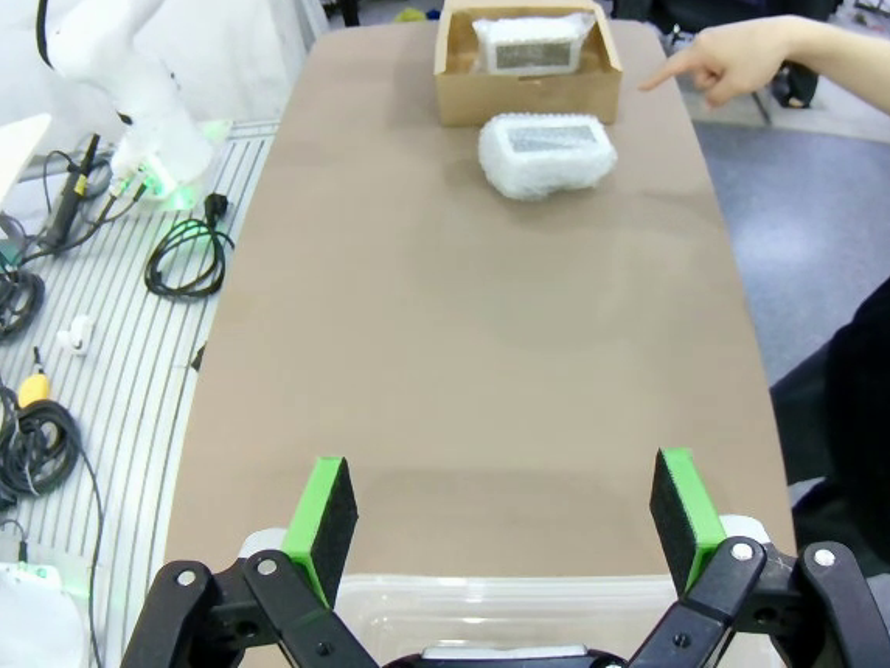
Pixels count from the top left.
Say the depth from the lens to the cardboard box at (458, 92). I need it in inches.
27.6 inches.

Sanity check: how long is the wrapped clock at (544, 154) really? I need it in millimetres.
160 millimetres.

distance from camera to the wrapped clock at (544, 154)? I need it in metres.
0.623 metres.

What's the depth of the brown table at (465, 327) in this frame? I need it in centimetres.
57.7 centimetres.

